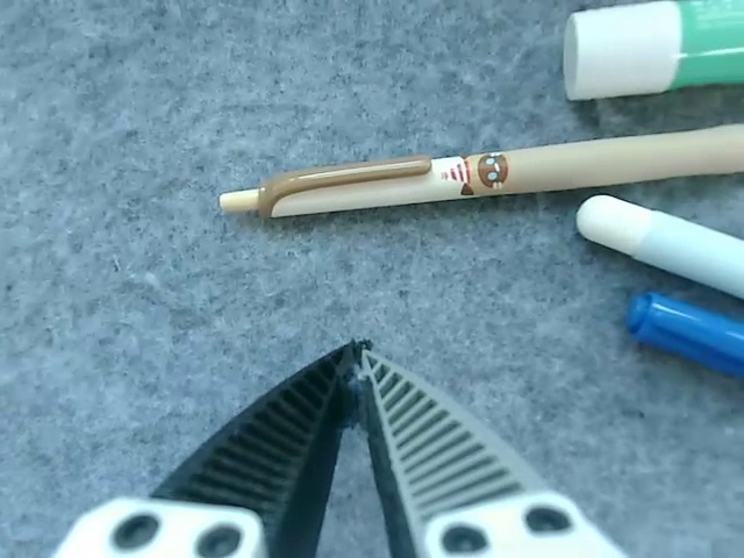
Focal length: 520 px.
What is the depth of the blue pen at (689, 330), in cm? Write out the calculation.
True span ≈ 1.2 cm
Endpoints: (681, 355), (698, 308)
Apparent span = √((698 − 681)² + (355 − 308)²) = 50 px
Distance = focal length × true span / apparent span = 520 × 1.2 / 50 = 12.5 cm
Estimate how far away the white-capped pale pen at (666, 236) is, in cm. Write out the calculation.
True span ≈ 1.3 cm
Endpoints: (656, 266), (674, 216)
Apparent span = √((674 − 656)² + (266 − 216)²) = 53 px
Distance = focal length × true span / apparent span = 520 × 1.3 / 53 = 12.8 cm
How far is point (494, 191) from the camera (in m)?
0.14
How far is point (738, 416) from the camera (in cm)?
12.7
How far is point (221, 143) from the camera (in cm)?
15.8
